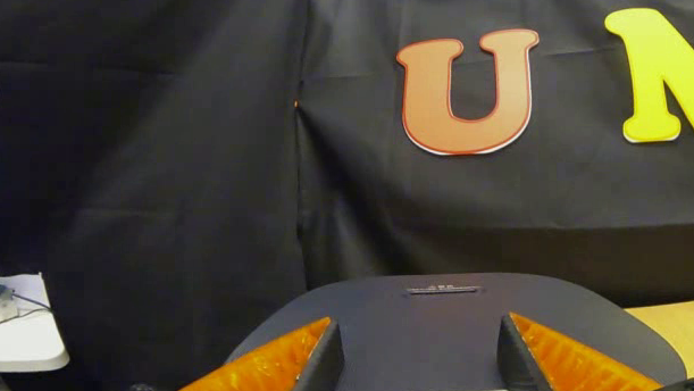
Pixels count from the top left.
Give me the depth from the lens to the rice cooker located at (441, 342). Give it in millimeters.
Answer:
Roughly 160 millimetres.
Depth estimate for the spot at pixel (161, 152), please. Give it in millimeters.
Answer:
Roughly 688 millimetres.
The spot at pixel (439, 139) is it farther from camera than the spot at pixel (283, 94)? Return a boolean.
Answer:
False
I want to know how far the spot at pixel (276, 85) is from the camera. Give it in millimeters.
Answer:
Roughly 828 millimetres.
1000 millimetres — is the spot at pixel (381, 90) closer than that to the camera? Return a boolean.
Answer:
True
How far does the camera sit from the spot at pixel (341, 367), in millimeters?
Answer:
Roughly 143 millimetres.
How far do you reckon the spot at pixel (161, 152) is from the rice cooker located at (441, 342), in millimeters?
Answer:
Roughly 711 millimetres.
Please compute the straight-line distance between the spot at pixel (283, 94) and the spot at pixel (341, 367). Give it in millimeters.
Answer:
Roughly 794 millimetres.
